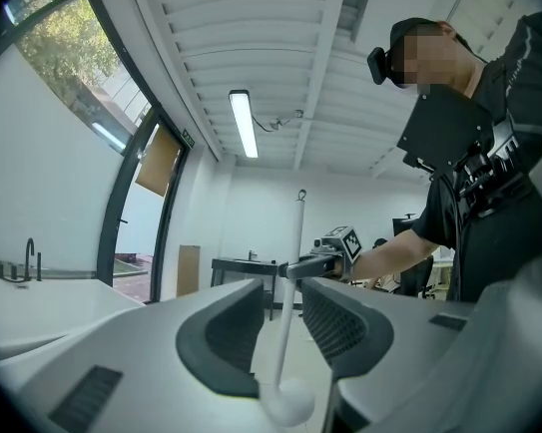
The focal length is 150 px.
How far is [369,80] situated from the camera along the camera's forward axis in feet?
6.290

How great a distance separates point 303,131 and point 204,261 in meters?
4.560

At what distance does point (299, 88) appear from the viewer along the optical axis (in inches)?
96.26

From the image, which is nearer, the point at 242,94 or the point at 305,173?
the point at 242,94

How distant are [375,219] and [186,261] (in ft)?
20.068

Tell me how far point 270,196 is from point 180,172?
2818 millimetres

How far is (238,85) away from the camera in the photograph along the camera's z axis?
2468mm

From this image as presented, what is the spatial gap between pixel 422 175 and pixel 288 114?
632.8cm

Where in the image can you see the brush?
(292, 258)

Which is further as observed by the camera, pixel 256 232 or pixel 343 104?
pixel 256 232

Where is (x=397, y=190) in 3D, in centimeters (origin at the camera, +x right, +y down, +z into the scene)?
(516.0, -100.3, 488.6)

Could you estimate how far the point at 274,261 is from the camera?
448.8 cm

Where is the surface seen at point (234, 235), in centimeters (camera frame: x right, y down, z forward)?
(-117.9, 62.7, 477.8)

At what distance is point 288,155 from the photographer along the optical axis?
4789 mm

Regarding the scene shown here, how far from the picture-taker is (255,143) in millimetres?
3328

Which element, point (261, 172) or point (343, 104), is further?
point (261, 172)

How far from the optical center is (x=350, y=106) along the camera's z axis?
2.636m

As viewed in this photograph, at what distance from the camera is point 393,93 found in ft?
6.564
